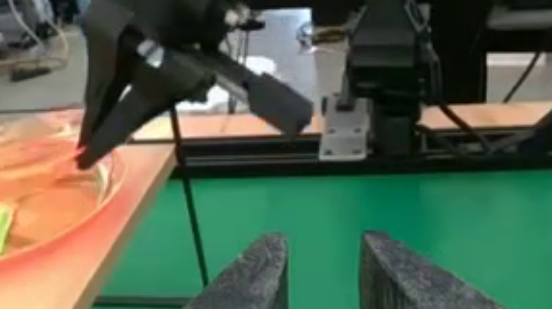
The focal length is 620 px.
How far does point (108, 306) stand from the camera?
1.723 ft

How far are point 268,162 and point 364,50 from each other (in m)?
0.170

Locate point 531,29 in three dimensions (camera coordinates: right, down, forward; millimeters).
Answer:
(374, -183, 915)

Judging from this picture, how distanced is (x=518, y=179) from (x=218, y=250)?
31.4 centimetres

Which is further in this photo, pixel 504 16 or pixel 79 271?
pixel 504 16

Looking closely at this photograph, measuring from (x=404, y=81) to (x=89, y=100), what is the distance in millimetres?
384

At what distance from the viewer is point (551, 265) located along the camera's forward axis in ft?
1.679

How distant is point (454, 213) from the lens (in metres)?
0.593

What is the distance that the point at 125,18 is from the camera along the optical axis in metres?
0.286

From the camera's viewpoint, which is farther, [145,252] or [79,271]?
[145,252]

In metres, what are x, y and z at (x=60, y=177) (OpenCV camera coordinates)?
(-0.139, 0.015, 0.399)

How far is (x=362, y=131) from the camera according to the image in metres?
0.713

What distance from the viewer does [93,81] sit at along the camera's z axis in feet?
1.041

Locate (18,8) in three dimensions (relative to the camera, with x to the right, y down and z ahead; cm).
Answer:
(-175.9, -99.7, 423.1)

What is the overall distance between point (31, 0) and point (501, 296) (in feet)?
14.270

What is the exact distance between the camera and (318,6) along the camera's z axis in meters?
1.009

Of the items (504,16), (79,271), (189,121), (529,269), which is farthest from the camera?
(504,16)

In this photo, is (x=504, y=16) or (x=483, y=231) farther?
(x=504, y=16)

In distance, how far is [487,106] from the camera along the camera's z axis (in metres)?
0.786

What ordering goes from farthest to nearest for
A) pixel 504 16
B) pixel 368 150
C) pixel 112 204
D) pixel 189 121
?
1. pixel 504 16
2. pixel 189 121
3. pixel 368 150
4. pixel 112 204

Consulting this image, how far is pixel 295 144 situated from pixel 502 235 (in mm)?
265

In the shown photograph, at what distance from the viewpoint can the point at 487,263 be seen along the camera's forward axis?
1.715ft

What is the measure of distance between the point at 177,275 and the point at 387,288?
0.487 m
